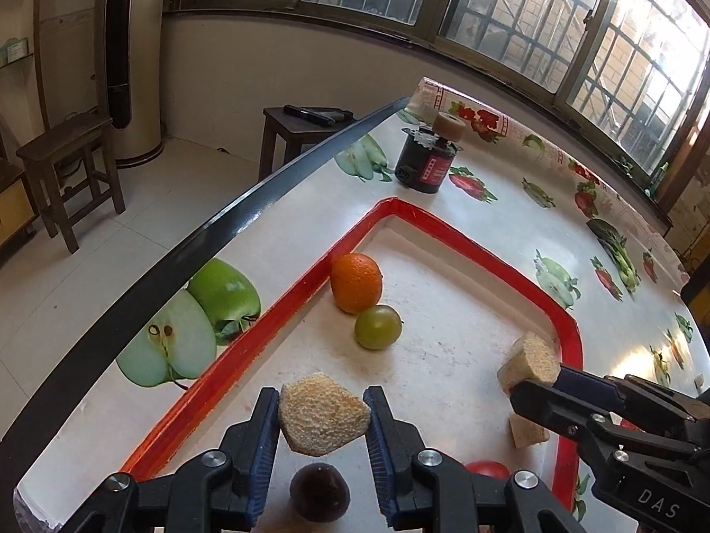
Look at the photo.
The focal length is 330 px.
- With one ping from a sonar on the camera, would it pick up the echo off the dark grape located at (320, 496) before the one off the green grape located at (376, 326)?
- yes
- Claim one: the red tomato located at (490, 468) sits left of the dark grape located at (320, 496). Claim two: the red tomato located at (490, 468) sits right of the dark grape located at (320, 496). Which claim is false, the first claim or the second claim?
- the first claim
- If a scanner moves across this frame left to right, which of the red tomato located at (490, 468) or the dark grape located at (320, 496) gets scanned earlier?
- the dark grape
